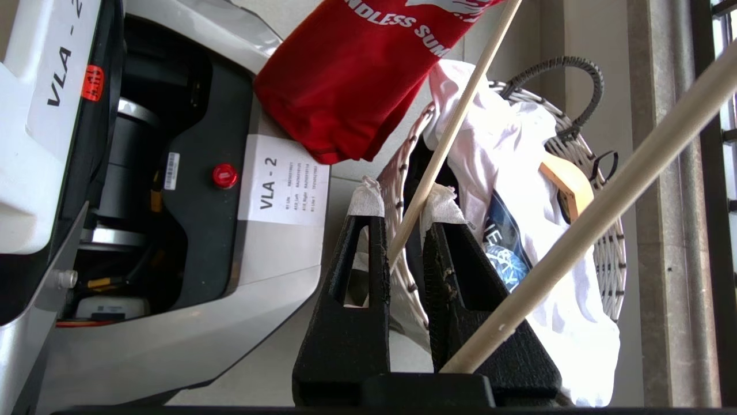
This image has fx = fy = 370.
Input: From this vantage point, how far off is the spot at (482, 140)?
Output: around 0.443 m
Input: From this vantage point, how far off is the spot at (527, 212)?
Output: around 0.448 m
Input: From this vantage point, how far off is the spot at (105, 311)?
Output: around 0.413 m
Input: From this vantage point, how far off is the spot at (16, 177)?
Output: around 0.153 m
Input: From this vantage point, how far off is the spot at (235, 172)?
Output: around 0.409 m
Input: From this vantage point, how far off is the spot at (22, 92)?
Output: around 0.148 m
